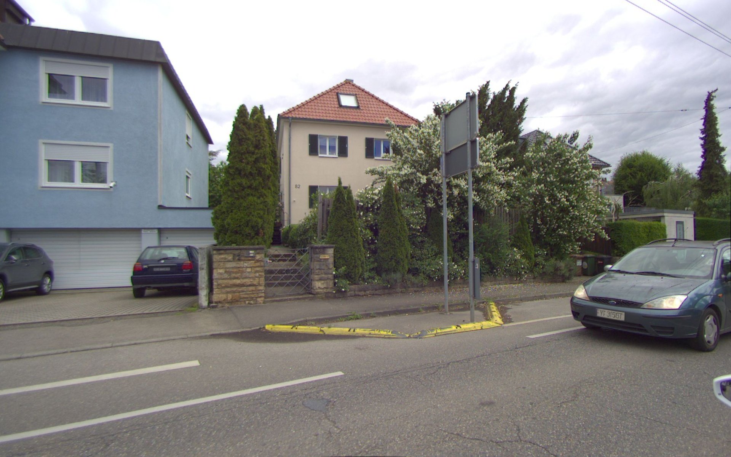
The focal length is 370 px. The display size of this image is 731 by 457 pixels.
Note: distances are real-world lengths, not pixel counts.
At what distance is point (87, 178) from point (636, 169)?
4712cm

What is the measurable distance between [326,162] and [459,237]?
12.1 metres

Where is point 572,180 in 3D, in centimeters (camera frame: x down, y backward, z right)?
(-182, -1396, 760)

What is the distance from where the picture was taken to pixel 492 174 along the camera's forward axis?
38.6 feet

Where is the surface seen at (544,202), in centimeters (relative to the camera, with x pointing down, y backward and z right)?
(-104, -1391, 655)

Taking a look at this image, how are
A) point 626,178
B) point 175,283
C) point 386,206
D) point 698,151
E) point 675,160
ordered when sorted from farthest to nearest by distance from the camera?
point 626,178 → point 675,160 → point 698,151 → point 175,283 → point 386,206

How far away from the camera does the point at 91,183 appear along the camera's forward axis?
43.1 feet

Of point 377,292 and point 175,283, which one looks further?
point 175,283

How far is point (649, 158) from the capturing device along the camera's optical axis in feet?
130

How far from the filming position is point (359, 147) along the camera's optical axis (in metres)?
22.7

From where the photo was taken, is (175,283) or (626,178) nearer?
(175,283)

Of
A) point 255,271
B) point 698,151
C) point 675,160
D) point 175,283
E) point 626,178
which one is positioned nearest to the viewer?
point 255,271

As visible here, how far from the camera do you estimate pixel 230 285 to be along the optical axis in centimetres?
815

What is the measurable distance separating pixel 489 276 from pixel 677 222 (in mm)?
13821

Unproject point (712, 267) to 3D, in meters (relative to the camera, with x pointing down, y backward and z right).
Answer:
(0.52, -5.64, 5.17)

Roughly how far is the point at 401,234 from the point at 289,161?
13.1m

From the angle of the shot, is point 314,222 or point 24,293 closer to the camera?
point 24,293

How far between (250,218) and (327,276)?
226 cm

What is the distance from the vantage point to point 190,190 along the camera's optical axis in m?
19.5

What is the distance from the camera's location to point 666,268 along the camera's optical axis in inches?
230

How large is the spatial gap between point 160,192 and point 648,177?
40979 millimetres

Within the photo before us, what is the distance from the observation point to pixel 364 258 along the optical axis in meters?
10.2

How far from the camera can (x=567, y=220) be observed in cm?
1378
